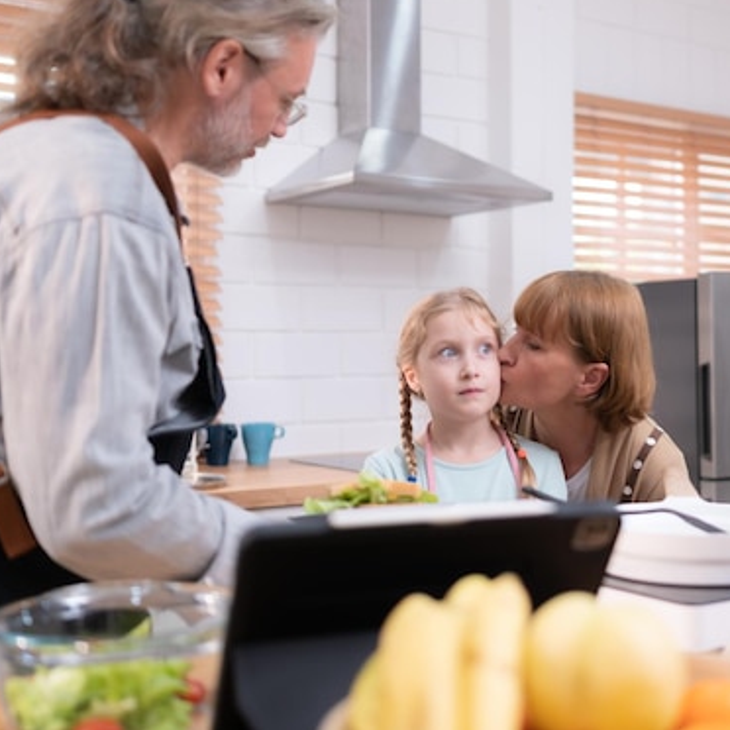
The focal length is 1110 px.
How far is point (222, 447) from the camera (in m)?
3.096
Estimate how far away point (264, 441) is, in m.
3.123
